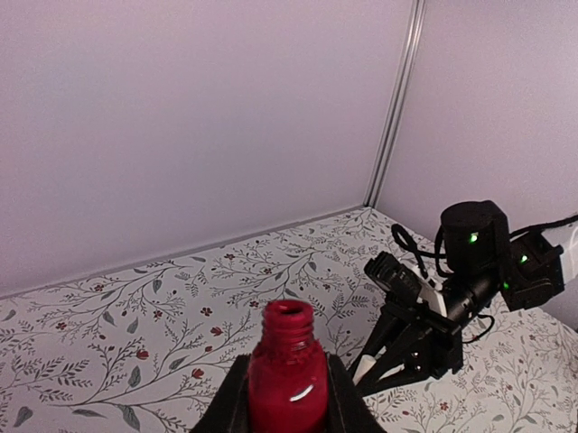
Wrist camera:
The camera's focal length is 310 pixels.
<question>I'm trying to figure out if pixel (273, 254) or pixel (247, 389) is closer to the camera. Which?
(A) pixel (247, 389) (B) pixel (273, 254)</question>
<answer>A</answer>
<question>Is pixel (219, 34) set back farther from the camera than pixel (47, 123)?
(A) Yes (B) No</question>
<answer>A</answer>
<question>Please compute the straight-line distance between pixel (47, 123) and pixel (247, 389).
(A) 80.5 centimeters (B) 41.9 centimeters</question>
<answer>B</answer>
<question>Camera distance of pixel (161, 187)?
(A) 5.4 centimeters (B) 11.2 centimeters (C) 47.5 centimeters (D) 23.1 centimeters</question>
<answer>C</answer>
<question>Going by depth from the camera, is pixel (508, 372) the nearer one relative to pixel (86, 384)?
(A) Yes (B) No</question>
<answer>B</answer>
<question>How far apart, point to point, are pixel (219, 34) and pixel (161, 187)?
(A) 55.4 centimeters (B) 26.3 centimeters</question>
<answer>B</answer>
